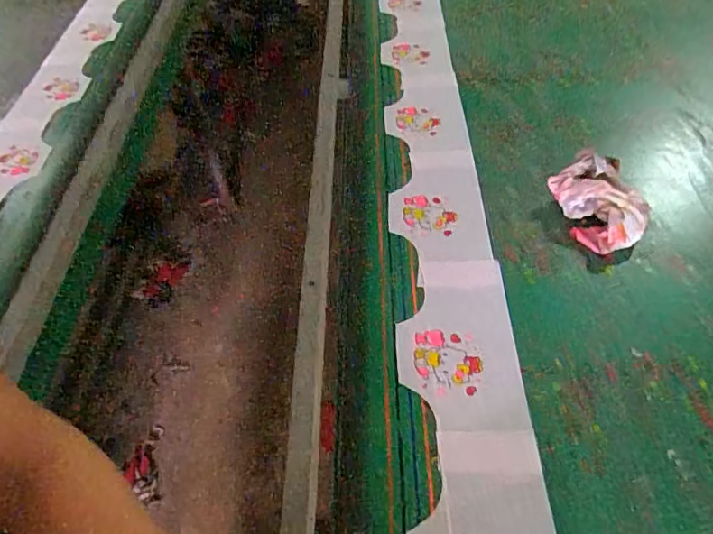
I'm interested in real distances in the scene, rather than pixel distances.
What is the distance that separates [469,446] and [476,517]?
0.245 feet

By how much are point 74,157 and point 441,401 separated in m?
0.979

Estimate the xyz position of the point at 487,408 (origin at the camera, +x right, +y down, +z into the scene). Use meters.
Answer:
(0.161, 0.173, 0.653)

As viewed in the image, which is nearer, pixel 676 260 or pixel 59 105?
pixel 676 260

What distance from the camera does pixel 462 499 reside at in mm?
602

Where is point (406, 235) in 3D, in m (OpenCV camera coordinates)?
(0.082, -0.052, 0.861)

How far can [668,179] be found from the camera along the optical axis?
0.902 meters

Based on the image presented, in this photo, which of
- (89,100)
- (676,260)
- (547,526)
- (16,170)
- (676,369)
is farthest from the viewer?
(89,100)

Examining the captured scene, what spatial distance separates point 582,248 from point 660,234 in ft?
0.456

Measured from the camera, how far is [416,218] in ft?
2.834

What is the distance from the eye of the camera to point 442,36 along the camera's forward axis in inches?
49.47

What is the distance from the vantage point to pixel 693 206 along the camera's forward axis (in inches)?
34.62

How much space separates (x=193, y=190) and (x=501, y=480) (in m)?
0.957

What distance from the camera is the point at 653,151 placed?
927 millimetres

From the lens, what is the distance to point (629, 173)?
2.888ft

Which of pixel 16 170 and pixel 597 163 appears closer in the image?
pixel 597 163

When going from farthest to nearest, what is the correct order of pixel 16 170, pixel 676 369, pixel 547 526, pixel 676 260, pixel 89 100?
pixel 89 100, pixel 16 170, pixel 676 260, pixel 676 369, pixel 547 526

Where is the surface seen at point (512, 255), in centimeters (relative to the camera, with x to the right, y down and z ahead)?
(24.2, -1.8, 82.0)

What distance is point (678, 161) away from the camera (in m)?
0.925

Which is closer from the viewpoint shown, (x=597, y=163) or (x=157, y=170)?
(x=597, y=163)

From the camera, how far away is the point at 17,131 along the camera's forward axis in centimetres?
120.2

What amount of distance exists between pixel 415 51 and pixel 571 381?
2.878 ft

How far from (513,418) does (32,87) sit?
137.5 cm
